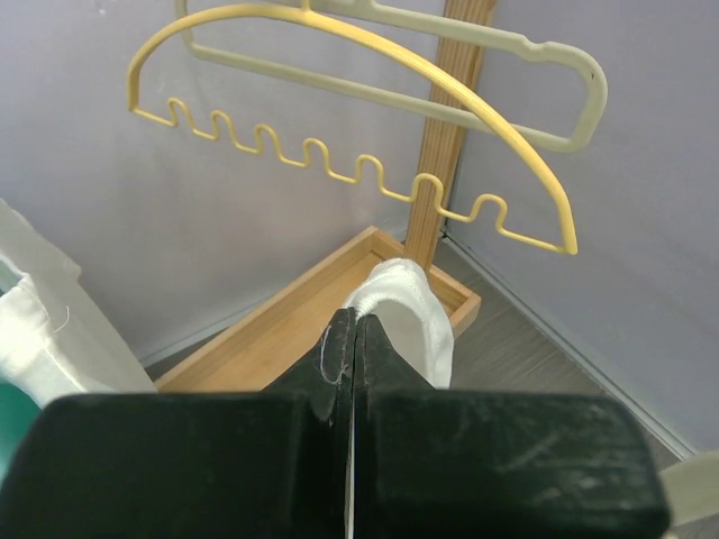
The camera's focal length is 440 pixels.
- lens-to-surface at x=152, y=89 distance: 0.452 m
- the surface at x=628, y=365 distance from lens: 0.656 m
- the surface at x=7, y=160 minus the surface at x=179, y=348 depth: -0.275 m
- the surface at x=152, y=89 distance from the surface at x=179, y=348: 0.400 m
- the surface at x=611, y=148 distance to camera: 0.542 m
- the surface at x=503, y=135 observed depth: 0.266 m
